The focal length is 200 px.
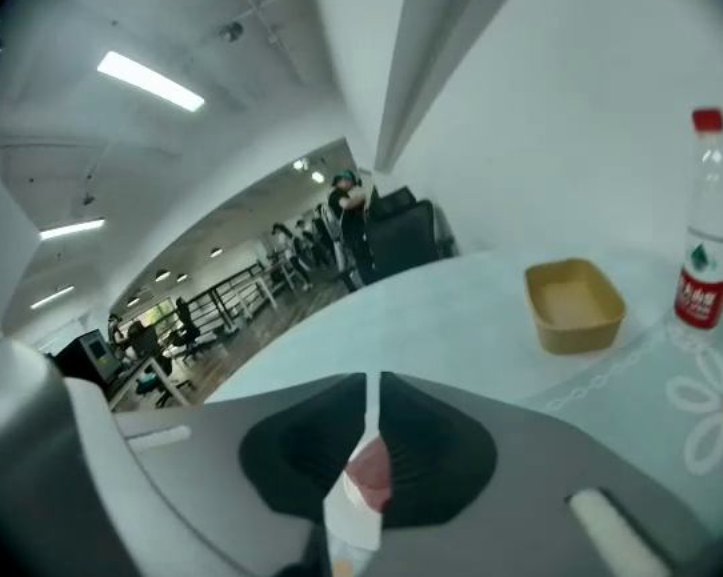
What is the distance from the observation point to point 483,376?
214 mm

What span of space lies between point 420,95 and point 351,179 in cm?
159.7

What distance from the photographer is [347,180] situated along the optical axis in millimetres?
2226

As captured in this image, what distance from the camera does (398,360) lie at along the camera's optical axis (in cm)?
31.4

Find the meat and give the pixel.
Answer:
(368, 471)

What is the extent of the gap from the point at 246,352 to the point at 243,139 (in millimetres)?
3361

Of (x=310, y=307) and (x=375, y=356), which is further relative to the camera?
(x=310, y=307)

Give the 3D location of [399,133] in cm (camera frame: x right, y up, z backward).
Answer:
(28.6, 122.1, -132.4)

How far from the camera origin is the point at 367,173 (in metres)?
3.00

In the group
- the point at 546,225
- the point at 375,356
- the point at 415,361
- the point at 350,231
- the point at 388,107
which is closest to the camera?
the point at 415,361

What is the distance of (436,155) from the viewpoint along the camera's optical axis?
3.103 feet

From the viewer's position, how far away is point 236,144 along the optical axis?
8.520ft

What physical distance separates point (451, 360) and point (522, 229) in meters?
0.62

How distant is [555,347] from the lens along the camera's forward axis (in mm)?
173

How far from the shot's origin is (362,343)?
0.40 meters

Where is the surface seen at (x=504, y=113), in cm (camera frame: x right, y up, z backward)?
(40.9, 50.7, -38.2)

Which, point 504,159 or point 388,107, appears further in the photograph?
point 388,107

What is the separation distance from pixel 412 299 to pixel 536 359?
30.6 cm
